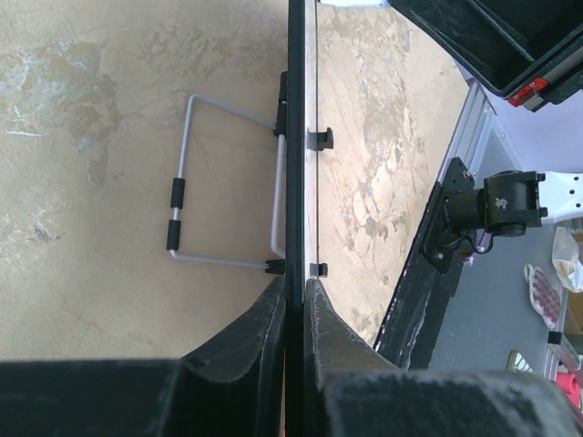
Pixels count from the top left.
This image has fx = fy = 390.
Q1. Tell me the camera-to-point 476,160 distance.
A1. around 27.7 in

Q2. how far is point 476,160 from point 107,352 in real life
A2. around 26.0 in

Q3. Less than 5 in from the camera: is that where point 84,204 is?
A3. no

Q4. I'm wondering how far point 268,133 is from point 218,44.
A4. around 3.9 in

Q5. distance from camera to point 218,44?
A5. around 15.7 in

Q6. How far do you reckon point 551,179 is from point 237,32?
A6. around 16.5 in

